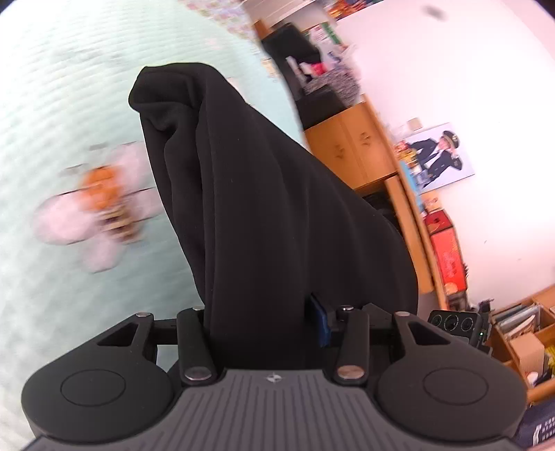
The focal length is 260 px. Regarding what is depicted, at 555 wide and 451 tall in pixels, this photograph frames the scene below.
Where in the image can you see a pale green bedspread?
[62,86]

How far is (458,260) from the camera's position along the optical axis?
3.107 feet

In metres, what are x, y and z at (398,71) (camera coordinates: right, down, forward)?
(0.900, -1.172, 1.415)

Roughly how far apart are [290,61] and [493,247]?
68.83 inches

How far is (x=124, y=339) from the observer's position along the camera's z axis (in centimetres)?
7.9

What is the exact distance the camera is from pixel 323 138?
1217mm

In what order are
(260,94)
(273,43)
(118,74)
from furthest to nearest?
(273,43), (260,94), (118,74)

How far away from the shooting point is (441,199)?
52.31 inches

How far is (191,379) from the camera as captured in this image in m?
0.060

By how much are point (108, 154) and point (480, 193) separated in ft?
5.726

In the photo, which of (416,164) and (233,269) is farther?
(416,164)

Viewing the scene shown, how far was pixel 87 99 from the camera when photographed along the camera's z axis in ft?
0.639

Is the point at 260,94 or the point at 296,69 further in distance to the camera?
the point at 296,69

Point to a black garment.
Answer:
(264, 208)

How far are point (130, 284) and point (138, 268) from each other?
0.055ft

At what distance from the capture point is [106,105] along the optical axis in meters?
0.215

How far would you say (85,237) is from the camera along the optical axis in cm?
17.1

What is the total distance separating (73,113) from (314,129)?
1.220 m

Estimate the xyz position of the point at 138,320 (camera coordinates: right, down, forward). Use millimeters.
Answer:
(-52, 33, 88)
